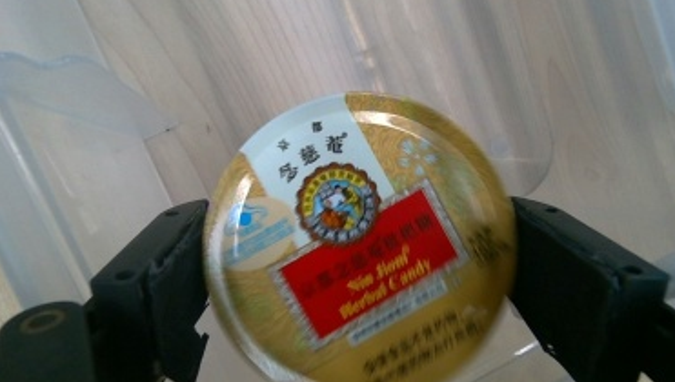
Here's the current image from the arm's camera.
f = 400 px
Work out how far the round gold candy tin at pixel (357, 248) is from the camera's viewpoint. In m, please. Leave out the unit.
0.079
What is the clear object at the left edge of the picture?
It is part of a transparent plastic container.
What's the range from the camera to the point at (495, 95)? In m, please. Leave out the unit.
0.188
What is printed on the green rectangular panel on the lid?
The rectangular panel is red, not green, and it has Chinese characters and the words "Herbal Candy" in yellow.
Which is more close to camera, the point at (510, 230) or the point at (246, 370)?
point at (510, 230)
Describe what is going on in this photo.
A gripper with two black fingers has a round, mostly gold tin of herbal candy between them. Clear plastic containers sit on a light wood-grain surface behind it.
